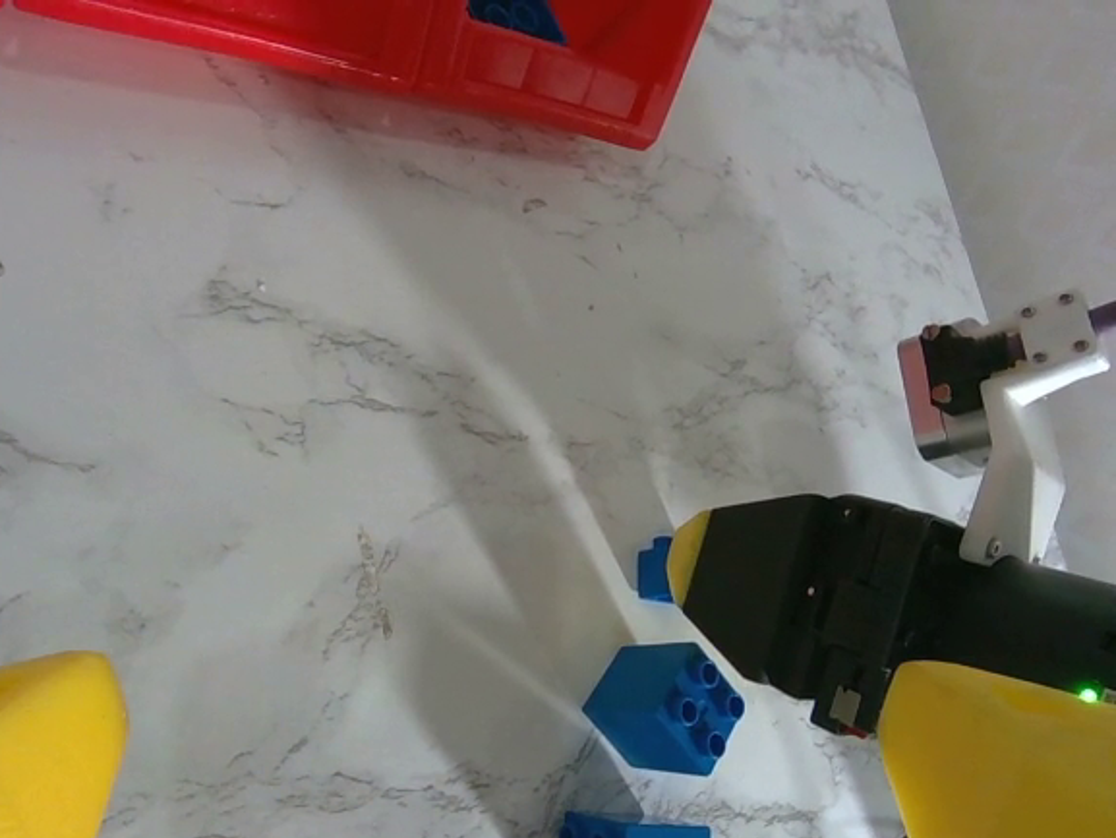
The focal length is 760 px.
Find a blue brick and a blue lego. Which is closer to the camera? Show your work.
Blue brick: pixel (648, 589), depth ≈ 30.0 cm
Blue lego: pixel (666, 707), depth ≈ 24.6 cm
Depths: 24.6 < 30.0
Closer: blue lego
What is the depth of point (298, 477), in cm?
23.8
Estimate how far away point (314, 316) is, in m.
0.26
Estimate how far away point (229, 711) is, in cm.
21.1
